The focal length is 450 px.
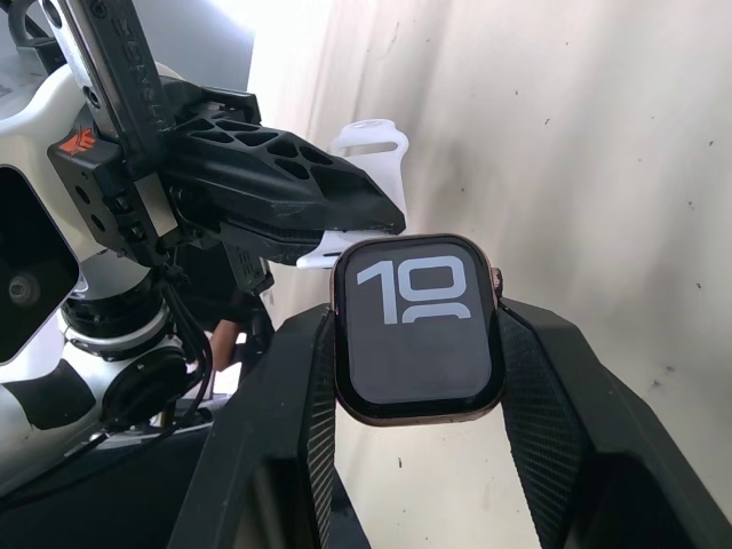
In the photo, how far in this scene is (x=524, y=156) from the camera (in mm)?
151

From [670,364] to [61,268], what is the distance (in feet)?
0.537

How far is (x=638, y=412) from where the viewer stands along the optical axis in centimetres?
6.1

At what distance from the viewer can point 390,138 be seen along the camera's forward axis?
144 millimetres

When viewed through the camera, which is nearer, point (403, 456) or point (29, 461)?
point (403, 456)

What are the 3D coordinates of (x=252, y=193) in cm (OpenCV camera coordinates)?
(-2.8, -2.0, 11.3)

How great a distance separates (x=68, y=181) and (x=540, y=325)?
0.131m

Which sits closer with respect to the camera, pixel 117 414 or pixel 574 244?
pixel 574 244

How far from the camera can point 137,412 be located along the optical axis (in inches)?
12.84

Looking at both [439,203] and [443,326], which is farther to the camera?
[439,203]

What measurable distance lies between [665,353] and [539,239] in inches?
1.97

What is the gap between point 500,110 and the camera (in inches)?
6.48

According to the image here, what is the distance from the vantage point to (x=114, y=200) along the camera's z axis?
0.122 m

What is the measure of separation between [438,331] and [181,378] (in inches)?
11.87

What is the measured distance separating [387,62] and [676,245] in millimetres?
202

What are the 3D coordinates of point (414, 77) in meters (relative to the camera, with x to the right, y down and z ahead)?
(0.026, -0.100, 0.228)

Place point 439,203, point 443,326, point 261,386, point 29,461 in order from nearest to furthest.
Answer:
point 261,386
point 443,326
point 439,203
point 29,461

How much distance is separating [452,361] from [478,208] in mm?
97

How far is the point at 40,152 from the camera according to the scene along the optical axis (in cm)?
12.8

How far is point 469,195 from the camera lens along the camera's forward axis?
0.581 feet

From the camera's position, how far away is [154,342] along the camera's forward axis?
323mm

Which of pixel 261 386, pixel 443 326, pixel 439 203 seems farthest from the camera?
pixel 439 203

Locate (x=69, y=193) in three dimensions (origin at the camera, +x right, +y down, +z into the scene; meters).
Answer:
(-0.088, -0.024, 0.135)
